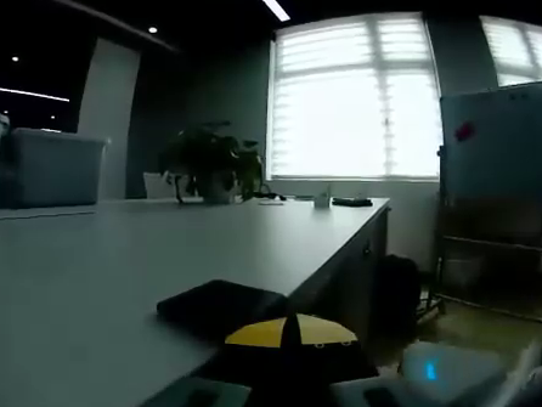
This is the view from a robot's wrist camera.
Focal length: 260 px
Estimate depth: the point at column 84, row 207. About 67.8 cm.
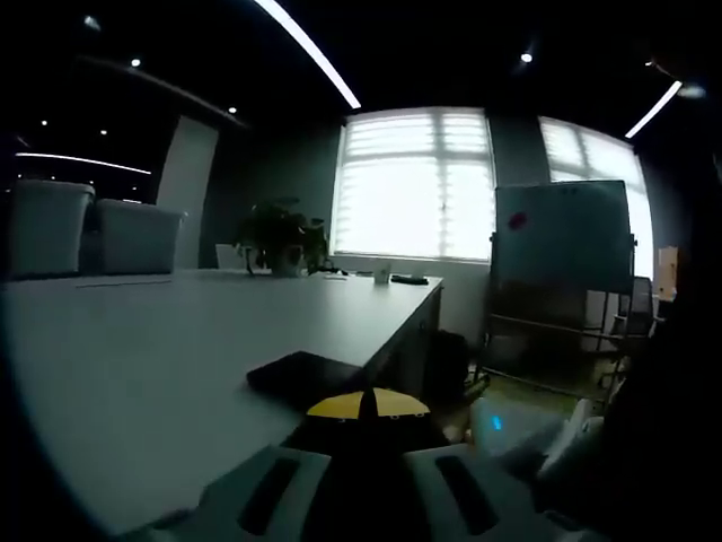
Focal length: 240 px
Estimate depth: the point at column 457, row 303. About 179.9 cm.
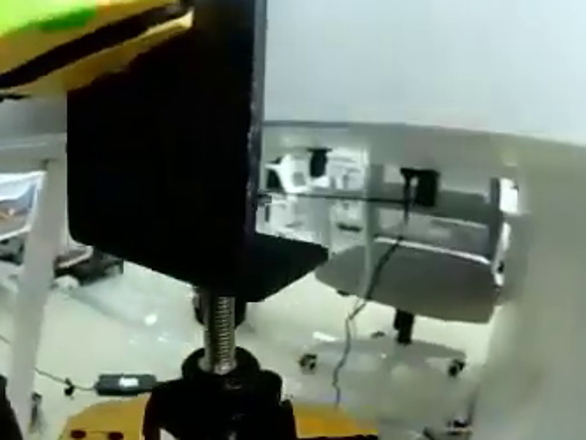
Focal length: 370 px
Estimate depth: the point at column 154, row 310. About 143.2 cm.
